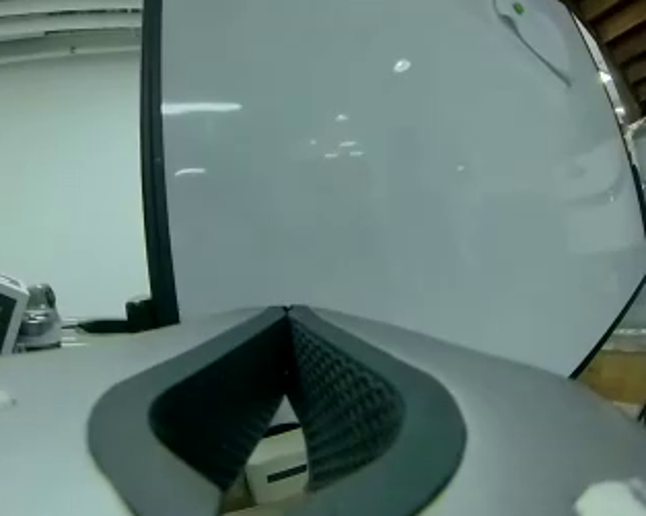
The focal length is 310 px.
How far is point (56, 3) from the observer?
894 mm

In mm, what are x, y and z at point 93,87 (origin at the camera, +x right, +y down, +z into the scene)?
(-1458, -986, 1433)

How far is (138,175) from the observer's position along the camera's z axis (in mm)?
1609

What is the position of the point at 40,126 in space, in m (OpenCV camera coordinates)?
(-1.723, -0.673, 1.321)

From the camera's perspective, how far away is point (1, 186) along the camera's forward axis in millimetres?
1260

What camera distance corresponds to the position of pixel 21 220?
133.6 cm

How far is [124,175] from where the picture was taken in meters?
1.57

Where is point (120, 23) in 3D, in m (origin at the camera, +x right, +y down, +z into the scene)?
(-1.153, -1.250, 1.179)

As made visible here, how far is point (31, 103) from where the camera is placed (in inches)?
50.25

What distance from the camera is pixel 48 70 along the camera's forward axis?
1285mm

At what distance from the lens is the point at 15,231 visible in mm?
1323

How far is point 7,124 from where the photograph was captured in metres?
1.22
